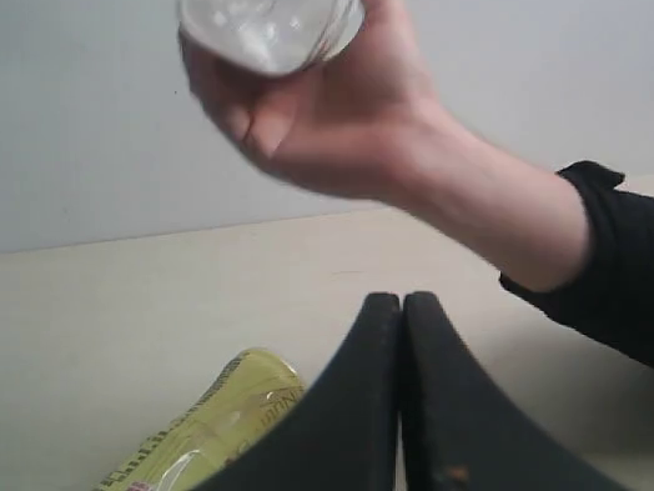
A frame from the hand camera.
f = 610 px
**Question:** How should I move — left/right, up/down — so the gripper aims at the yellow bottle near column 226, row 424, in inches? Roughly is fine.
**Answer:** Left by 4 inches, then down by 7 inches.

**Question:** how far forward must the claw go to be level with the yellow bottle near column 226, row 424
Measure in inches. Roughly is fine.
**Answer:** 7 inches.

